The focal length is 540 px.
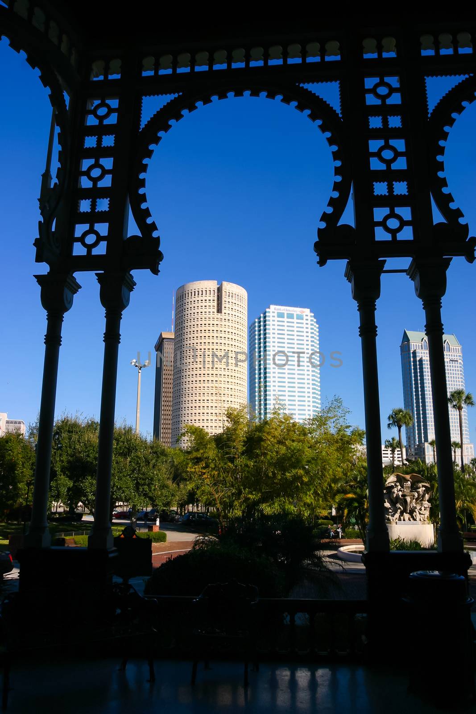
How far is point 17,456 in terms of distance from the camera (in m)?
28.2

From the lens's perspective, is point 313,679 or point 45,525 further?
point 45,525

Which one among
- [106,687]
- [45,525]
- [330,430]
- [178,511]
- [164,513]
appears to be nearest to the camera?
[106,687]

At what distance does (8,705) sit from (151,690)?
1095 mm

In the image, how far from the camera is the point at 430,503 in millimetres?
19875

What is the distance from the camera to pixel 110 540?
234 inches

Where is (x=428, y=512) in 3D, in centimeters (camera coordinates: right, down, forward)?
(688, 562, 1962)

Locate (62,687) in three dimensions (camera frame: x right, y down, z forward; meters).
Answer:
(-1.44, 2.70, 4.44)

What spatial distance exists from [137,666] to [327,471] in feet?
67.0

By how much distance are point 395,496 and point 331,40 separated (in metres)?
16.2

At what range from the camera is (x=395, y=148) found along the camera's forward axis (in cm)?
664

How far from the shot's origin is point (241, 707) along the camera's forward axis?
4.10m

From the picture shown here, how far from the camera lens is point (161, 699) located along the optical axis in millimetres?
4270

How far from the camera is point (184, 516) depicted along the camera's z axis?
4816 cm

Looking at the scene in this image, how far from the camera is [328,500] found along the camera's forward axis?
26.0 metres

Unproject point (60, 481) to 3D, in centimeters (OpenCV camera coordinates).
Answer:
(-913, 637, 2786)

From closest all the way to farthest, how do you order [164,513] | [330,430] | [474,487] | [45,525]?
[45,525]
[474,487]
[330,430]
[164,513]

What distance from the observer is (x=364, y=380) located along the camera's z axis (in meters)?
6.02

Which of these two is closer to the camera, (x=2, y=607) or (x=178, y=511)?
(x=2, y=607)

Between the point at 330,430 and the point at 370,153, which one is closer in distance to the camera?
the point at 370,153

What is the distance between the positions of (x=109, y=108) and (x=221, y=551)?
6171 millimetres

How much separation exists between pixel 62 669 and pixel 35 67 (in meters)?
6.72

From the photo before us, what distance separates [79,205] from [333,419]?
23118mm
